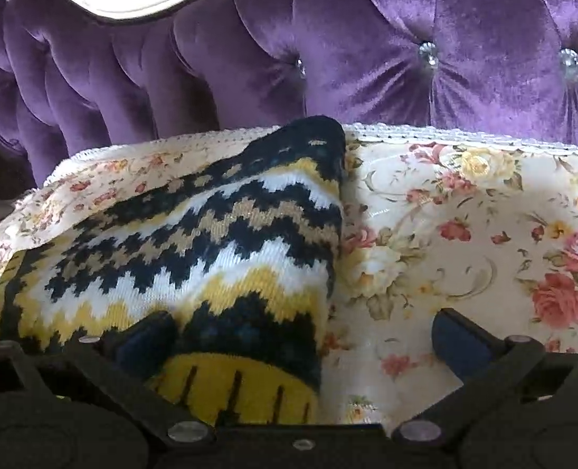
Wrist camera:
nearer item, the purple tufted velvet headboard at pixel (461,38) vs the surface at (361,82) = purple tufted velvet headboard at pixel (461,38)
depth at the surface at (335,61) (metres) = 0.232
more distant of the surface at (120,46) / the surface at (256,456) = surface at (120,46)
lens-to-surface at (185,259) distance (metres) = 0.150
